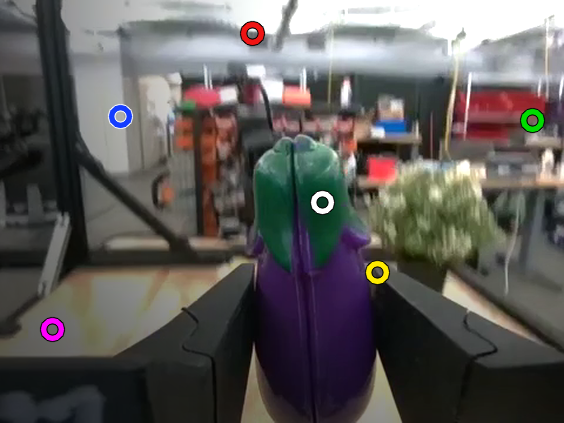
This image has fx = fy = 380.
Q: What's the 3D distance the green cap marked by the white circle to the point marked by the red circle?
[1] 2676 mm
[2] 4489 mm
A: 2
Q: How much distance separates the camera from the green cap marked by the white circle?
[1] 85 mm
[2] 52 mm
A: 1
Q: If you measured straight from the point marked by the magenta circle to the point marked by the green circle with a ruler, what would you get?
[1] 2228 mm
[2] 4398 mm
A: 2
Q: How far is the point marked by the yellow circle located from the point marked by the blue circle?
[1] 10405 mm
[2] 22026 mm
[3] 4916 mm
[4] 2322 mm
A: 3
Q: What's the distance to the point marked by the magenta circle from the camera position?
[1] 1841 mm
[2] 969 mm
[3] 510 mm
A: 3
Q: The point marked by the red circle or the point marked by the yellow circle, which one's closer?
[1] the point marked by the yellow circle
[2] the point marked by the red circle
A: 1
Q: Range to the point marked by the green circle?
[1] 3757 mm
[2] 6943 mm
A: 1
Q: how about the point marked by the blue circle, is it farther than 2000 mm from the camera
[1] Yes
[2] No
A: 1
